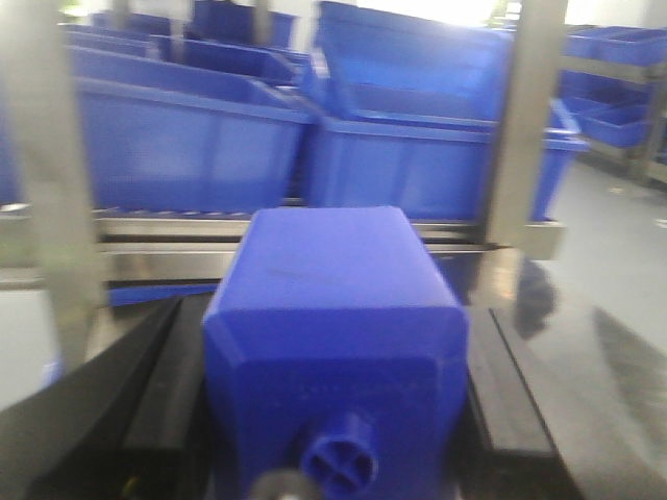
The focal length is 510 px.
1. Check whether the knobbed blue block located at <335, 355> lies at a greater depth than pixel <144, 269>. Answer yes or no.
No.
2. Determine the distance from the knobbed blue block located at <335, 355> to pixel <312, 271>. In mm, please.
19 mm.
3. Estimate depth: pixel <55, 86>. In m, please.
0.527 m.
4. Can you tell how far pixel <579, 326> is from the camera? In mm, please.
629 mm.
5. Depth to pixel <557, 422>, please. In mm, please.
77 mm.
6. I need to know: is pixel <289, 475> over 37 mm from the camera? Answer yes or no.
Yes.
